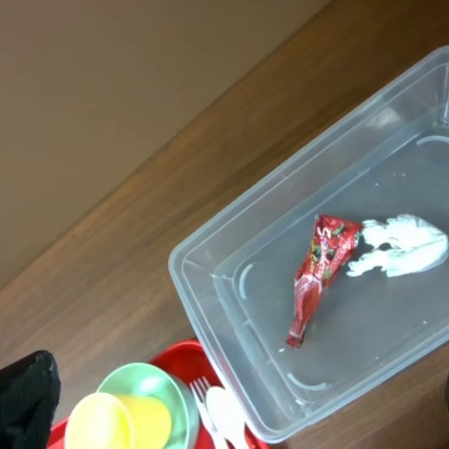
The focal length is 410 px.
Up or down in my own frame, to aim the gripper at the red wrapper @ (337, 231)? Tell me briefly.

The gripper should go down.

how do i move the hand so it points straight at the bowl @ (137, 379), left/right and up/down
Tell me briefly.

About 0.119 m left and 0.248 m down.

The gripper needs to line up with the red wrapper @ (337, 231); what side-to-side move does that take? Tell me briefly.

Roughly 0.083 m right.

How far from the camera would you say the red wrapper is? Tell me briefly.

0.402 m or so.

